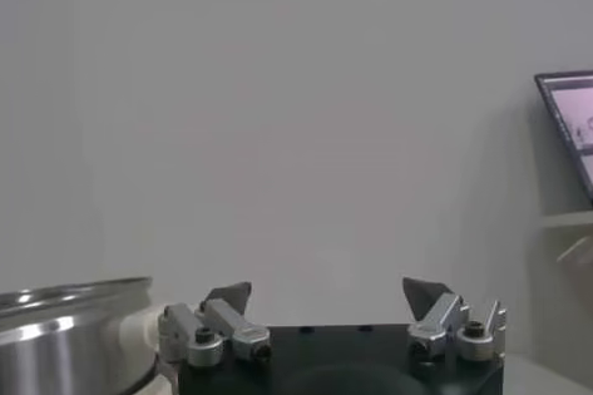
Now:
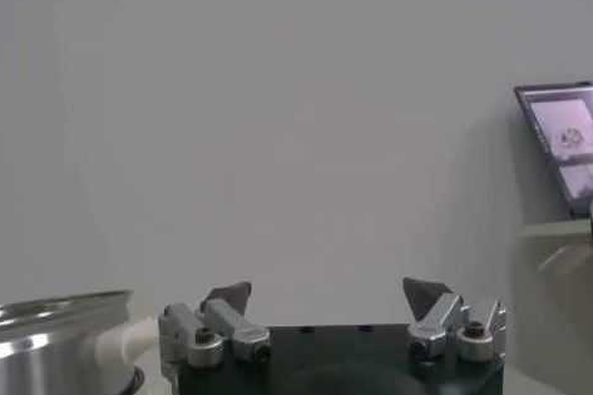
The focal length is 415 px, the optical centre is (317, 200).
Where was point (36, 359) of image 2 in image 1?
[64, 340]
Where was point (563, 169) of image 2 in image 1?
[585, 159]
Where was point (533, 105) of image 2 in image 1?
[554, 93]
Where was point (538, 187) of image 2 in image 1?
[558, 177]
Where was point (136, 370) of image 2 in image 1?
[156, 355]
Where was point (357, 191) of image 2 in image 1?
[374, 180]
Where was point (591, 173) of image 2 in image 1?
out of view
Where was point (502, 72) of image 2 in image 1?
[522, 59]
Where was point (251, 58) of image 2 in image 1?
[267, 47]
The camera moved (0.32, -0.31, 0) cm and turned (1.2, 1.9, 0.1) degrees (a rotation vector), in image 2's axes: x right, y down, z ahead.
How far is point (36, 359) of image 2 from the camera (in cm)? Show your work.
Same point in image 1: (64, 340)
Lens distortion: small
Without the rotation = (64, 340) rotated by (-1.2, -1.9, -0.1) degrees = (43, 353)
Parallax in x = 43 - 36 = 7 px, too small to triangulate
Depth ≈ 23.2 cm
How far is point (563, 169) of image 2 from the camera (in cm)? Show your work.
Same point in image 1: (585, 159)
Lens distortion: small
Without the rotation = (585, 159) rotated by (-1.2, -1.9, -0.1) degrees = (565, 168)
Parallax in x = 565 - 563 = 2 px, too small to triangulate
Depth ≈ 61.9 cm
